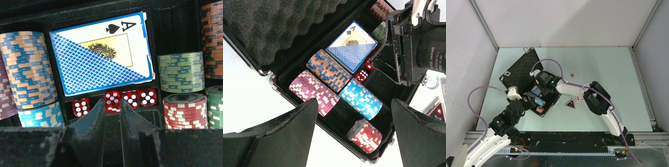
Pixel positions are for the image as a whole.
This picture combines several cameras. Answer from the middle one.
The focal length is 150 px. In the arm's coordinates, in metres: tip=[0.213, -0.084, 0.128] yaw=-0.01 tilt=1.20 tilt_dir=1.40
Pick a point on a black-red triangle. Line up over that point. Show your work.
Black-red triangle: pixel (438, 113)
Where the gripper would land: (329, 112)
Offset right in the picture ≈ 0.257 m
Offset up in the picture ≈ 0.007 m
Picture right, in the arm's axes = (cos(yaw), sin(yaw)) = (cos(-0.01), sin(-0.01)) = (1.000, -0.010)
Picture up, in the arm's axes = (-sin(yaw), cos(yaw)) = (0.010, 1.000)
Move = offset right × picture right + offset up × picture up = 0.257 × (1.000, -0.010) + 0.007 × (0.010, 1.000) = (0.257, 0.004) m
New position = tip + move = (0.213, -0.084) + (0.257, 0.004) = (0.470, -0.080) m
Distance to move = √(0.257² + 0.004²) = 0.257 m
Lined up before moving (within 0.02 m)? 0.257 ≥ 0.02, so no
